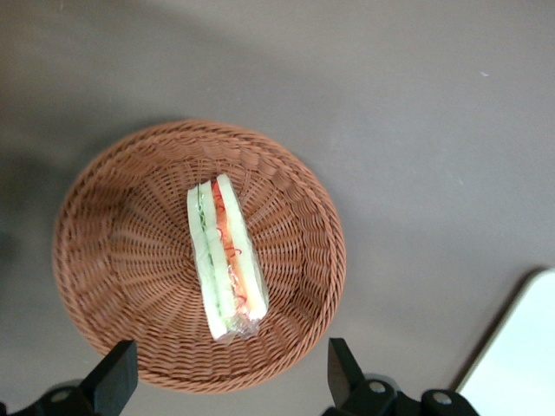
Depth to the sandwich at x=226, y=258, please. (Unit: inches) 11.4 in
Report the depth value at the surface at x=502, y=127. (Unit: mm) 384 mm
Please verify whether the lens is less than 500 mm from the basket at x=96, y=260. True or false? true
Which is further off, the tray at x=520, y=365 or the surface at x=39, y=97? the tray at x=520, y=365
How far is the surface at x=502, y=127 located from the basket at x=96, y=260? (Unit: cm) 47.7 cm
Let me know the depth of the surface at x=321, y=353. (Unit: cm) 43.4 cm
